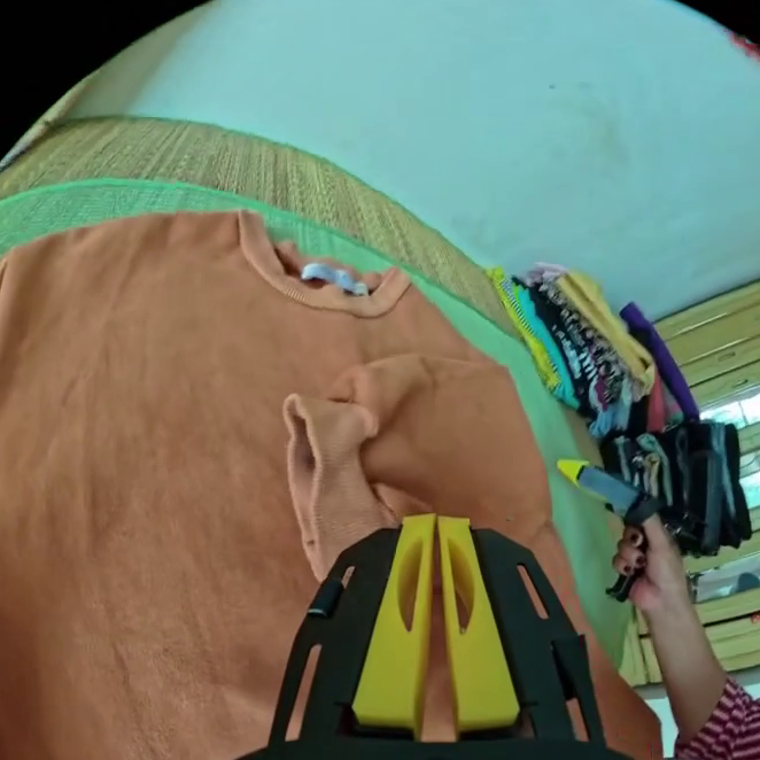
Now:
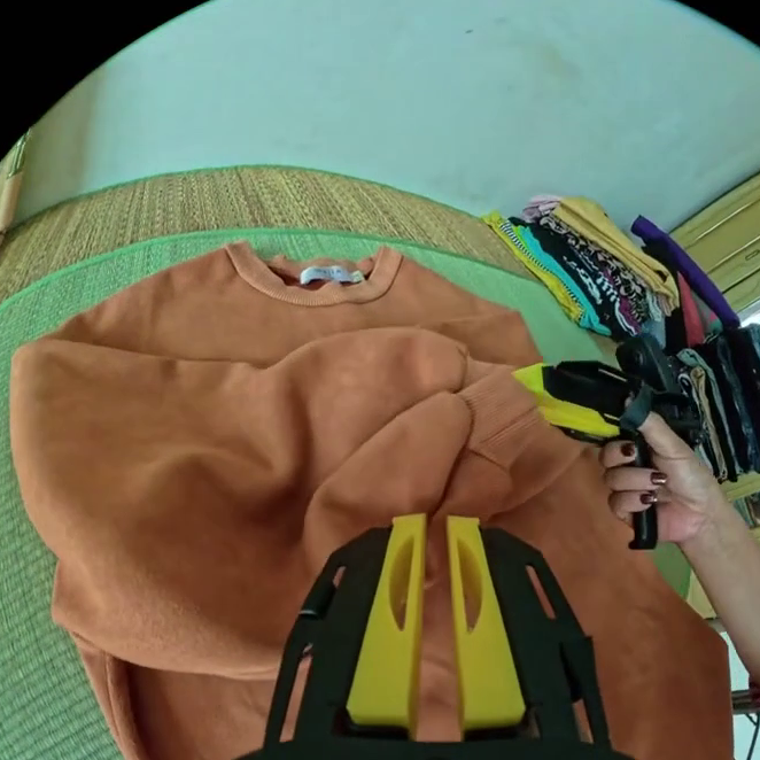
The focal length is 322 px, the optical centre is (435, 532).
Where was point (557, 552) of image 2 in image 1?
hidden
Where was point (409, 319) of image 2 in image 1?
[402, 347]
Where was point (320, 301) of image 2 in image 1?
[317, 301]
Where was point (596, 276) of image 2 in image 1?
[580, 351]
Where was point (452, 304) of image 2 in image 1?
[446, 345]
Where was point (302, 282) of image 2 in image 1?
[303, 277]
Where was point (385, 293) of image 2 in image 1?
[384, 313]
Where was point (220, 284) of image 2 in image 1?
[218, 249]
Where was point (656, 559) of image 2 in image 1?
[595, 635]
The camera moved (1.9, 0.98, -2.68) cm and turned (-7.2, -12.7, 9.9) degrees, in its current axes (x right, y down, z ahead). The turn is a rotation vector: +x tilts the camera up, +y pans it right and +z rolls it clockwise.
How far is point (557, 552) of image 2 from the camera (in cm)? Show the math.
Match in image 1: hidden, so can't triangulate
Estimated depth ≈ 26.2 cm
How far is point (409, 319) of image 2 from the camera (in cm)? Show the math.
Match in image 1: (402, 347)
Lens distortion: too large to triangulate
Estimated depth ≈ 26.1 cm
